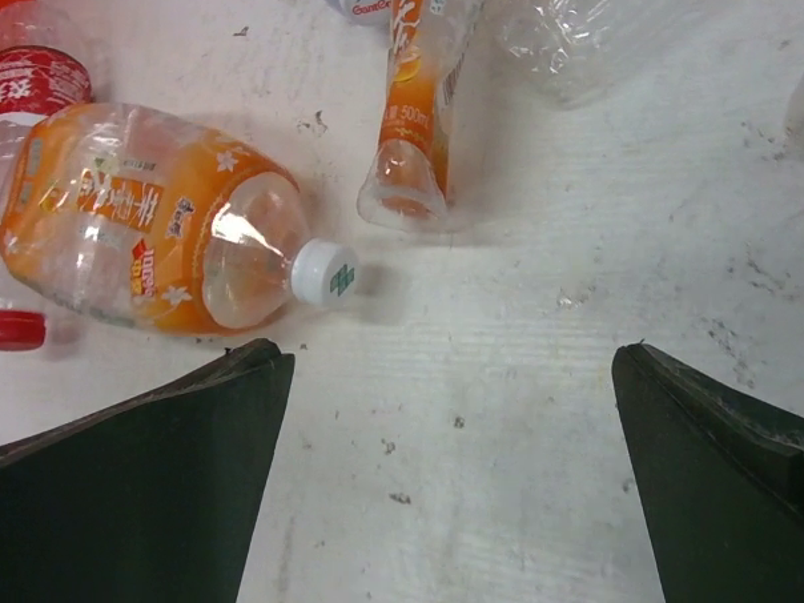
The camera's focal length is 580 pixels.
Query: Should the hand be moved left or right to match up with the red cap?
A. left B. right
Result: A.
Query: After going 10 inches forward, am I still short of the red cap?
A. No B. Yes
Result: A.
